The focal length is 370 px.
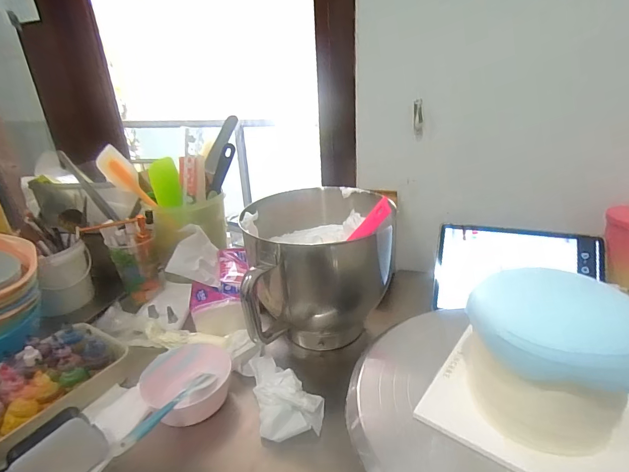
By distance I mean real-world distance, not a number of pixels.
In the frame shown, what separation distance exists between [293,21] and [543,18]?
745 mm

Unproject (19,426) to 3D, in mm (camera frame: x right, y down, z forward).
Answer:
(-351, 226, 440)

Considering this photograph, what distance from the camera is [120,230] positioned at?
2.213 feet

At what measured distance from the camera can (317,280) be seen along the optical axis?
0.548 metres

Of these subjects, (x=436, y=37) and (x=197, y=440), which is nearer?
(x=197, y=440)

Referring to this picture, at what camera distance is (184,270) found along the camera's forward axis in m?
0.573

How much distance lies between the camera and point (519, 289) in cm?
27.8

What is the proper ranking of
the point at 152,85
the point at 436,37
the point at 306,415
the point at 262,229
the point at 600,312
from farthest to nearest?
1. the point at 152,85
2. the point at 436,37
3. the point at 262,229
4. the point at 306,415
5. the point at 600,312

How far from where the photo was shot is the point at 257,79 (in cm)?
126.5

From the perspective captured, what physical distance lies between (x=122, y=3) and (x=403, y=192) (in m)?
0.912

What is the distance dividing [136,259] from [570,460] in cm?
67.4

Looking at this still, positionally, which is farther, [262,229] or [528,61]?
[528,61]

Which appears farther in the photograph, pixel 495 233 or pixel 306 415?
pixel 495 233

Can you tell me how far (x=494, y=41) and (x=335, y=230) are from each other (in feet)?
1.678

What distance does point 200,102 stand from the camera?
1.198 metres

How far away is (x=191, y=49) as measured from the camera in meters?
1.136

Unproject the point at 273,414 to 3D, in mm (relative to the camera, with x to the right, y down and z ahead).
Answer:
(-52, 225, 468)

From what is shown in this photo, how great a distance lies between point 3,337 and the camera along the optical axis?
0.572 metres

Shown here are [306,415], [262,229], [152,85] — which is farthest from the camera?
[152,85]

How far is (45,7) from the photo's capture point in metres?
0.884

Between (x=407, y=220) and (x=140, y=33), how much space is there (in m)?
0.914

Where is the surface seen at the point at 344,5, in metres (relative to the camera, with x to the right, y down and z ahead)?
(0.054, -0.420, 0.674)

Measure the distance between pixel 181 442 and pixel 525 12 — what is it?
0.955 metres
